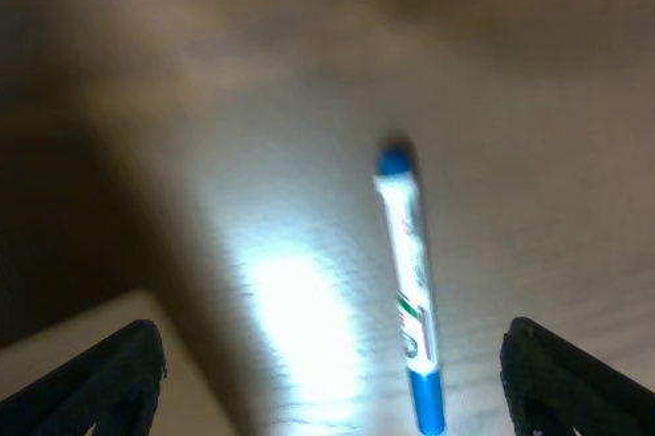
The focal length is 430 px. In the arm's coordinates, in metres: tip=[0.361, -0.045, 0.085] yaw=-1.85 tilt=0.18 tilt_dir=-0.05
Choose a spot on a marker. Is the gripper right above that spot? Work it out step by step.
Marker: at (395, 182)
Where the gripper would land: (338, 218)
Gap right in the image ≈ 0.022 m
Gap up in the image ≈ 0.020 m
Image right, in the arm's axes = (cos(yaw), sin(yaw)) = (cos(-1.85), sin(-1.85)) = (-0.276, -0.961)
Image up, in the arm's axes = (-sin(yaw), cos(yaw)) = (0.961, -0.276)
Move = gap right * image right + gap up * image up = 0.022 * (-0.276, -0.961) + 0.020 * (0.961, -0.276) = (0.013, -0.027) m
Target = tip + move = (0.361, -0.045) + (0.013, -0.027) = (0.374, -0.072) m
Distance to move = sqrt(0.013^2 + (-0.027)^2) = 0.030 m
Lined up (within 0.02 m)? 0.030 >= 0.02, so no
